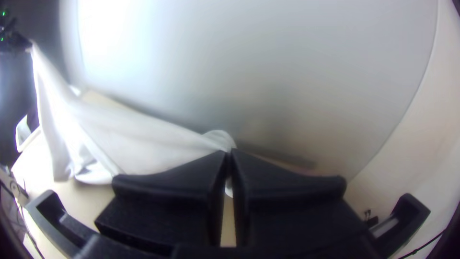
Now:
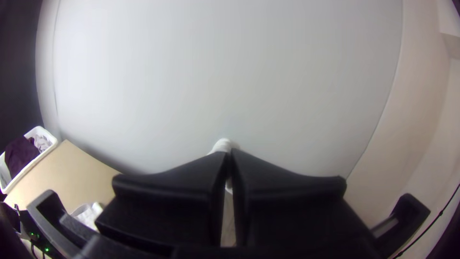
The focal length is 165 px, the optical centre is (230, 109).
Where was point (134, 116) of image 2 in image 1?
[159, 52]
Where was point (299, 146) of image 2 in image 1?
[339, 88]
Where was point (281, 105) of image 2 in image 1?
[319, 35]
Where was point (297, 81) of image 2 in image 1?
[336, 10]
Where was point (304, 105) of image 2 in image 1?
[345, 39]
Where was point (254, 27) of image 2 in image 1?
out of view
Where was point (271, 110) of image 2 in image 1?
[308, 39]
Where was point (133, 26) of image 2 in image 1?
out of view
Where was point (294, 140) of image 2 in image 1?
[334, 80]
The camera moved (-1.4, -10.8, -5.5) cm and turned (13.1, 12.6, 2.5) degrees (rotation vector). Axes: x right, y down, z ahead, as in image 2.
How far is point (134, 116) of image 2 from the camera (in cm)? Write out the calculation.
Match in image 1: (159, 52)
Lens distortion: too large to triangulate
Depth by eye ≈ 58.5 cm
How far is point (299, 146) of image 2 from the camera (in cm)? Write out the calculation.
Match in image 1: (339, 88)
Lens distortion: too large to triangulate
Depth by eye ≈ 57.3 cm
